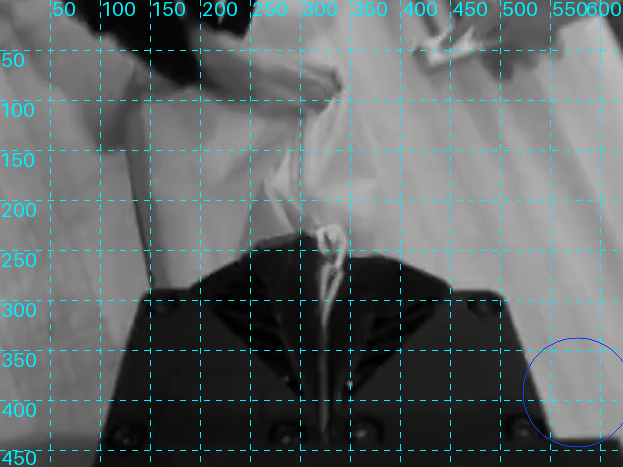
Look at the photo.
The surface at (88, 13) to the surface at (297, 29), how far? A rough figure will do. 7 inches
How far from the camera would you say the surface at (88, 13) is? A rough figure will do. 10 inches
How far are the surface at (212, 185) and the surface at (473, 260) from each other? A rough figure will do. 7 inches
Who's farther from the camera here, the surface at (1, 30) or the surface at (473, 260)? the surface at (473, 260)
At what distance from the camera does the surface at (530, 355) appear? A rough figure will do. 16 inches
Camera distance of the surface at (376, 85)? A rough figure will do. 16 inches
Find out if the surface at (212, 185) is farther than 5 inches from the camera yes
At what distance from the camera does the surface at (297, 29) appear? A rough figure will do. 16 inches
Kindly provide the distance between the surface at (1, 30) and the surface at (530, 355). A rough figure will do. 14 inches
